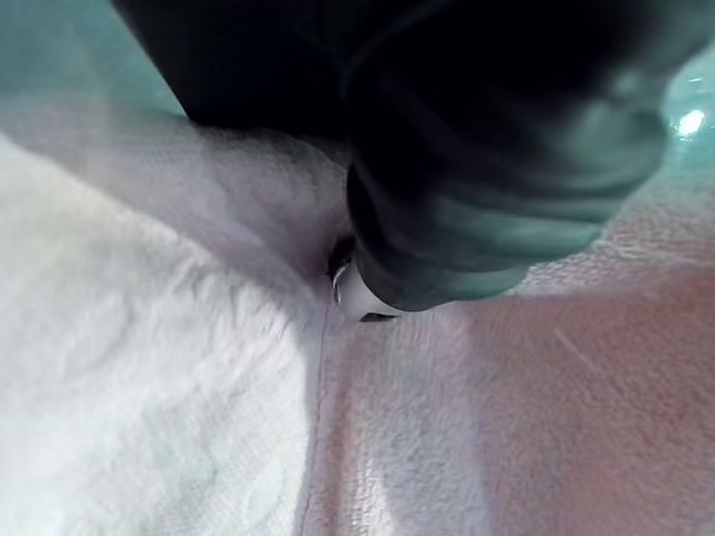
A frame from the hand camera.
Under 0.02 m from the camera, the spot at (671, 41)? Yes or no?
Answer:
no
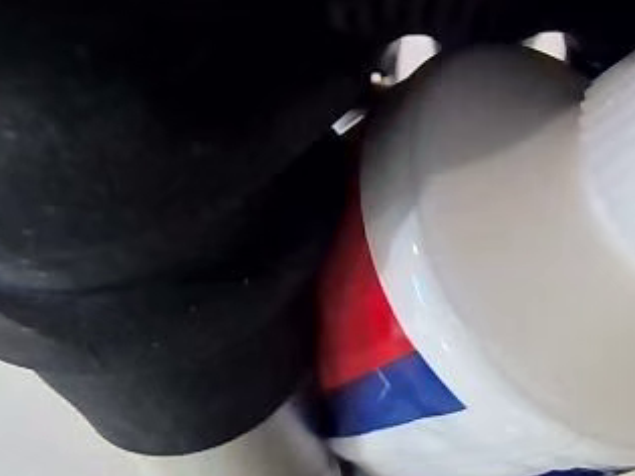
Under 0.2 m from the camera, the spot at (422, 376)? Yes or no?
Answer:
yes
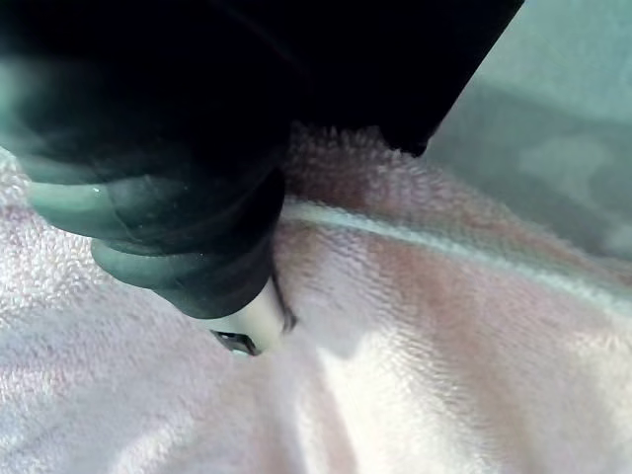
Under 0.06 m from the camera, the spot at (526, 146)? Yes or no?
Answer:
no
